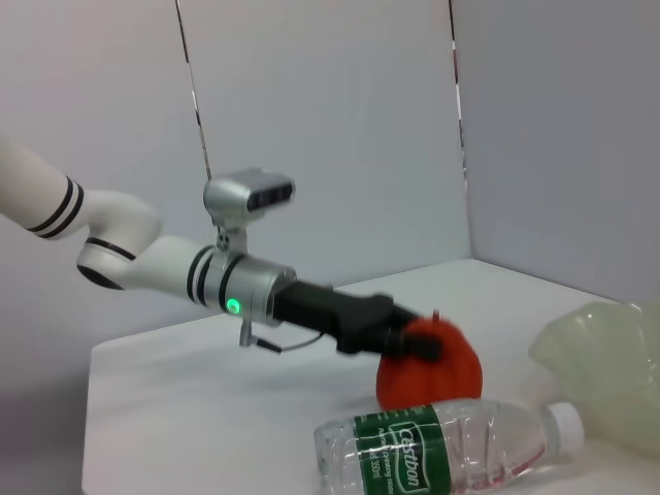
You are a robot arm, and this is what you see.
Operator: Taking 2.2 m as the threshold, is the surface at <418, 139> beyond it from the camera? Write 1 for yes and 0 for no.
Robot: 0
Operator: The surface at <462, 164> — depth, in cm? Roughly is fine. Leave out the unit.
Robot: 99
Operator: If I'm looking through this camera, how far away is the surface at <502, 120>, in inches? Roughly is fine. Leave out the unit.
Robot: 34
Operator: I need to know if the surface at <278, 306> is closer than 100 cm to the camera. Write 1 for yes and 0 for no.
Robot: 1
